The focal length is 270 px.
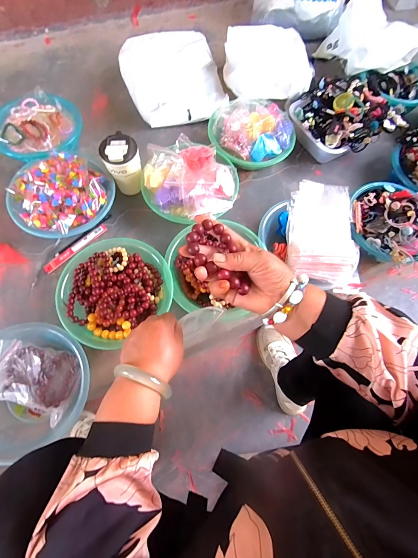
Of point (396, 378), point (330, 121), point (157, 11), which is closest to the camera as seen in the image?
point (396, 378)

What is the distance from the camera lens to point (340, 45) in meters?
0.940

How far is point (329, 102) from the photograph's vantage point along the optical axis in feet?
2.525

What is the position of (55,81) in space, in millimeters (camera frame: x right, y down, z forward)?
(-502, -643, 897)

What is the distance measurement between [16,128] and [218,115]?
0.521 m

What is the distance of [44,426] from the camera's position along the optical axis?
0.579m

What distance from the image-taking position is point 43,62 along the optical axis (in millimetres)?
918

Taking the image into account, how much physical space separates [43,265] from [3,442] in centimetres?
37.0

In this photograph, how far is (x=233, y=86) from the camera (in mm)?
849

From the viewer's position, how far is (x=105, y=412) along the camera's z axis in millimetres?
297

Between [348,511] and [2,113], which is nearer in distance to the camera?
[348,511]

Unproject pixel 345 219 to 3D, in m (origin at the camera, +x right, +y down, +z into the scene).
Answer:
(0.336, -0.146, 0.676)

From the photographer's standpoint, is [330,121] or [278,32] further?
[278,32]

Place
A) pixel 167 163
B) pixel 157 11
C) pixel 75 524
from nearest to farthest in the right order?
pixel 75 524, pixel 167 163, pixel 157 11

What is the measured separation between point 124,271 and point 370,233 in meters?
0.580

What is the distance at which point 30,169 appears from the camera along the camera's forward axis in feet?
2.087

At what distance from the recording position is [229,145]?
74.4 cm

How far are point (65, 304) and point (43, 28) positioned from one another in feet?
3.464

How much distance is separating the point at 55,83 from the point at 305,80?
0.808 meters

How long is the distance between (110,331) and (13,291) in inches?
10.75

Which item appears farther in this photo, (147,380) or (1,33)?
(1,33)

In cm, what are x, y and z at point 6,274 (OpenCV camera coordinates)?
(-48.1, -1.1, 65.4)

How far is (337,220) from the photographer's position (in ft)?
2.222
